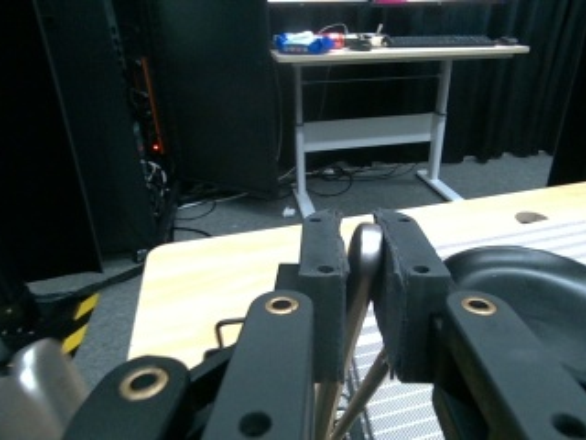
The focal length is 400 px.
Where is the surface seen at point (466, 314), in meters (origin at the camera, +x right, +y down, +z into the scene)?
(0.030, 0.016, 0.067)

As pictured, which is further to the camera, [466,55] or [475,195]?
[475,195]

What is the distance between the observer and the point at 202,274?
49.7 centimetres

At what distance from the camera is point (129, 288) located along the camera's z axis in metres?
1.450

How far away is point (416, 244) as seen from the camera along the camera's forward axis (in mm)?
88

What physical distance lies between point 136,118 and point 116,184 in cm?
48.6

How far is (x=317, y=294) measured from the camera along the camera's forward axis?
7.8 cm

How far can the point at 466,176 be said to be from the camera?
7.156 feet

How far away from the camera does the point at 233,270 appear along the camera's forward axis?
1.634ft

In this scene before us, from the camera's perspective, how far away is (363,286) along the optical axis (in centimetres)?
9.5

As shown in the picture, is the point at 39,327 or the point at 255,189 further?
the point at 255,189

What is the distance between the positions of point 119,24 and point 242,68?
1.788 ft

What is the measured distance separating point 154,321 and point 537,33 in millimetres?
2478

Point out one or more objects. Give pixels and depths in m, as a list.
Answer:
- spoon (363, 266): 0.094 m

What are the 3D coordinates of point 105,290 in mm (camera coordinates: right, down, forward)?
(-660, 249, 1441)

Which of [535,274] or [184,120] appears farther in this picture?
[184,120]

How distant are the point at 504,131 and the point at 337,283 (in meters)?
2.635

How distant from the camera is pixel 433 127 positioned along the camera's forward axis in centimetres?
198.6
